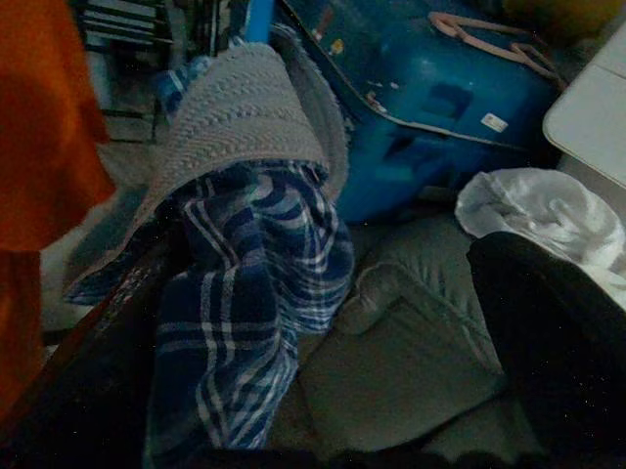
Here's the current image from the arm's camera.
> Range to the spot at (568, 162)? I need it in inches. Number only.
18.3
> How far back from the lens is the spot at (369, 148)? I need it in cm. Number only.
45.9
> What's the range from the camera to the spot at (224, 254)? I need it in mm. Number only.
77
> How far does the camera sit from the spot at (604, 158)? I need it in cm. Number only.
42.4
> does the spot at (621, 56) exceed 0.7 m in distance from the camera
No.
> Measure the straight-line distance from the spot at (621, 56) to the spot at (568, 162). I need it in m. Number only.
0.118
